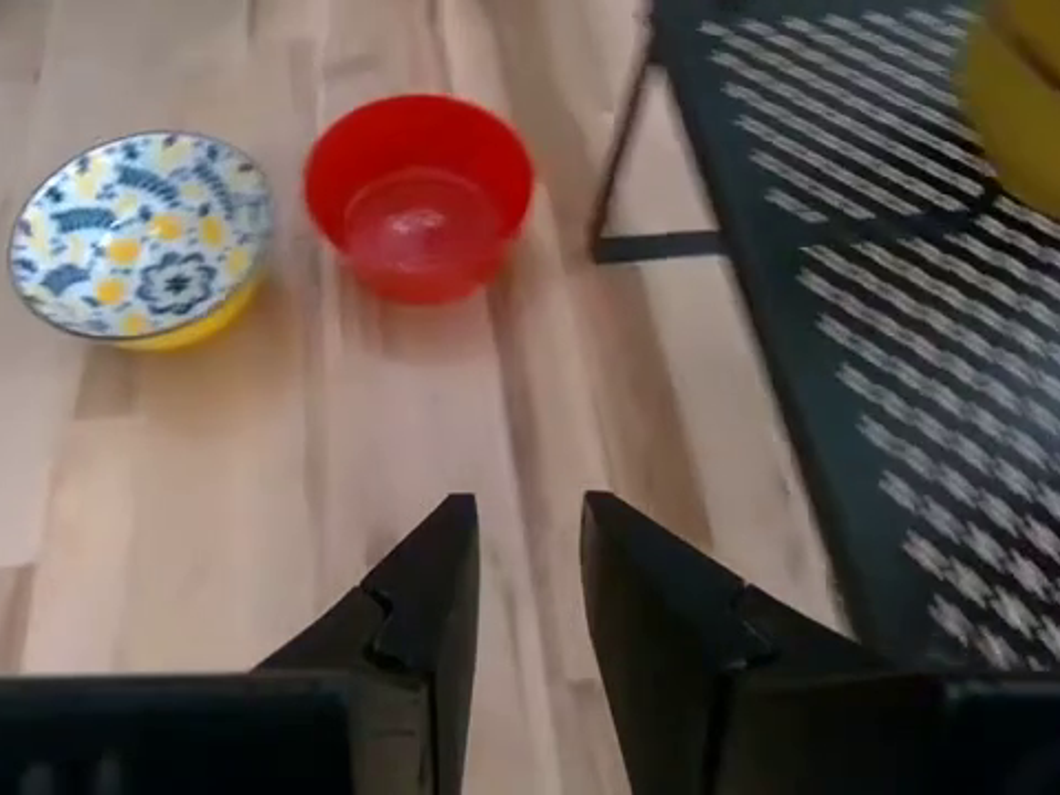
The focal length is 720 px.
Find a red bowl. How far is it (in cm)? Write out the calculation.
Location: (418, 177)
Endpoints: (361, 106), (489, 277)
Size in pixels = √((489 - 361)² + (277 - 106)²) = 214 px
Physical size ≈ 12.0 cm
Depth = focal length × physical size / size in pixels = 720 × 12.0 / 214 = 40.4 cm
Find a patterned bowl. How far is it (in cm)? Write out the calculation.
Location: (142, 230)
Endpoints: (114, 343), (167, 133)
Size in pixels = √((167 - 114)² + (343 - 133)²) = 217 px
Physical size ≈ 11.3 cm
Depth = focal length × physical size / size in pixels = 720 × 11.3 / 217 = 37.5 cm
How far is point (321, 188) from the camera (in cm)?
38.1
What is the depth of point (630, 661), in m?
0.081
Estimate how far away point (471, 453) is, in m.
0.351
